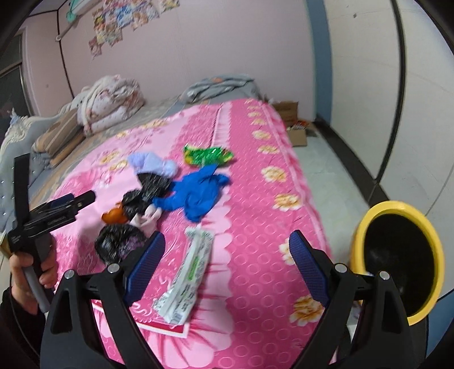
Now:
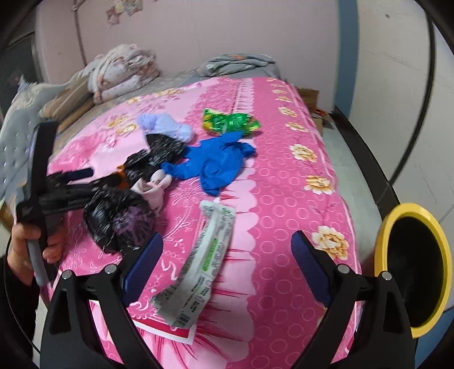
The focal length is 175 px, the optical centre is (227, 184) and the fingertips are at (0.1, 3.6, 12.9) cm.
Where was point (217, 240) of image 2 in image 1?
[199, 257]
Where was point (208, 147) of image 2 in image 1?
[189, 181]
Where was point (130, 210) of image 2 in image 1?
[130, 239]
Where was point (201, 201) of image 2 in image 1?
[186, 228]
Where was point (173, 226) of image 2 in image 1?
[166, 250]
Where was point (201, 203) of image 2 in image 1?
[186, 229]
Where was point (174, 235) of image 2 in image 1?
[167, 257]
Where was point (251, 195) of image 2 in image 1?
[227, 219]
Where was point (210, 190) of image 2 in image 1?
[193, 218]
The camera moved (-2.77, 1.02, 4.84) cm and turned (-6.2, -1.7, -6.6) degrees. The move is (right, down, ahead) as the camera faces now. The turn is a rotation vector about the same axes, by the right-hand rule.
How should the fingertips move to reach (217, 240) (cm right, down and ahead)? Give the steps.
Match in image 1: (199, 257)
Lens distortion: too large to triangulate
Estimated depth ≈ 14.8 cm
Right of the camera ≈ -0.9 cm
Down from the camera ≈ 5.0 cm
From the fingertips = (right, down, depth) − fingertips = (-0.9, 5.0, 14.8) − (0.1, 3.6, 12.9) = (-1.0, 1.4, 1.9) cm
Between the fingers? maybe
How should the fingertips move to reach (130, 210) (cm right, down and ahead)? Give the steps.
Match in image 1: (130, 239)
Lens distortion: too large to triangulate
Estimated depth ≈ 14.8 cm
Right of the camera ≈ -9.4 cm
Down from the camera ≈ 2.5 cm
From the fingertips = (right, down, depth) − fingertips = (-9.4, 2.5, 14.8) − (0.1, 3.6, 12.9) = (-9.5, -1.1, 1.9) cm
Between the fingers? no
